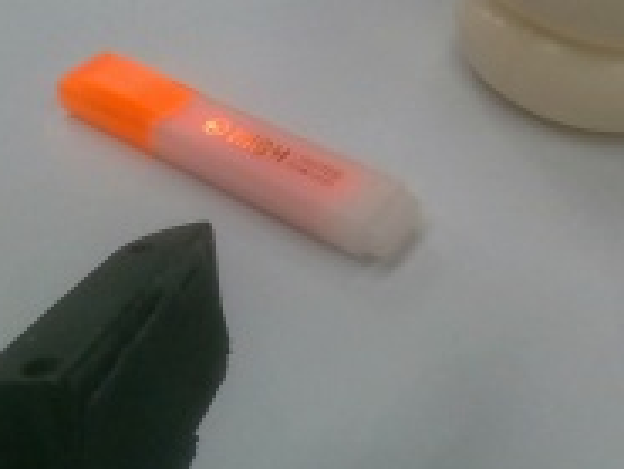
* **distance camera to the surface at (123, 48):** 27.2 cm
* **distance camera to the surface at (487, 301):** 19.2 cm
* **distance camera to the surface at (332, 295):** 19.6 cm
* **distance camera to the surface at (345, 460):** 16.6 cm
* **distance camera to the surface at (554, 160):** 22.6 cm
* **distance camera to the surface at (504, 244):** 20.5 cm
